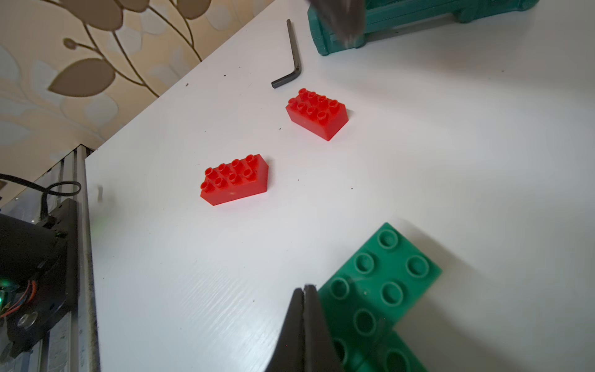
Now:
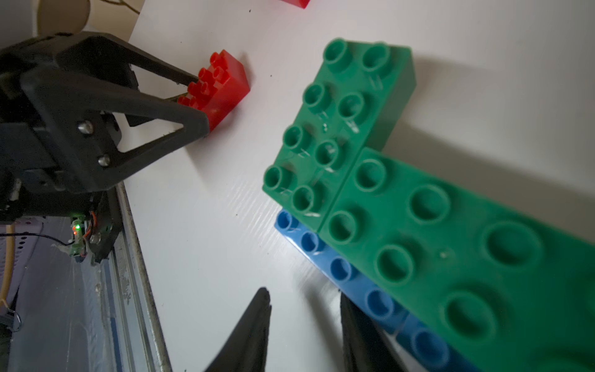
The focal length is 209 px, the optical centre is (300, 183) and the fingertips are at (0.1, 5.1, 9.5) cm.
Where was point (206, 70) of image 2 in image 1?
[239, 162]
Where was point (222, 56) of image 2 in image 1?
[256, 158]
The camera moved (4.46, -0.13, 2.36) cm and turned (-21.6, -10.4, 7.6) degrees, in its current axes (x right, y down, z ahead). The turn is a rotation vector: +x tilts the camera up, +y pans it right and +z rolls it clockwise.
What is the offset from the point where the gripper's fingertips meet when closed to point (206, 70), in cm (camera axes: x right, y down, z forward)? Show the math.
Match in image 1: (239, 162)
Lens distortion: small
Without the rotation = (239, 162) rotated by (21.6, 10.4, -7.6) degrees = (267, 84)
Shift in x = 267 - 206 = 61 px
Pixels from centre = 267 - 300 = -33 px
Depth = (focal length * move right - pixels from centre * move ahead) / shift = (209 * 4.46 - (-33) * 2.36) / 61 = (932.14 - (-77.88)) / 61 = 1010.02 / 61 = 16.6 cm
Right of the camera: about -7.5 cm
Down from the camera: about -8.4 cm
From the fingertips = (right, down, depth) - fingertips = (-7.5, -8.4, 16.6) - (0.1, 5.1, 9.5) = (-7.6, -13.5, 7.1) cm
Between the fingers? no
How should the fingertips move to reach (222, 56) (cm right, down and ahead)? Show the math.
Match in image 1: (256, 158)
Lens distortion: small
Without the rotation = (256, 158) rotated by (21.6, 10.4, -7.6) degrees = (283, 76)
Shift in x = 283 - 222 = 61 px
Pixels from centre = 283 - 300 = -17 px
Depth = (focal length * move right - pixels from centre * move ahead) / shift = (209 * 4.46 - (-17) * 2.36) / 61 = (932.14 - (-40.12)) / 61 = 972.26 / 61 = 15.9 cm
Right of the camera: about -6.0 cm
Down from the camera: about -9.0 cm
From the fingertips = (right, down, depth) - fingertips = (-6.0, -9.0, 15.9) - (0.1, 5.1, 9.5) = (-6.1, -14.1, 6.4) cm
Between the fingers? no
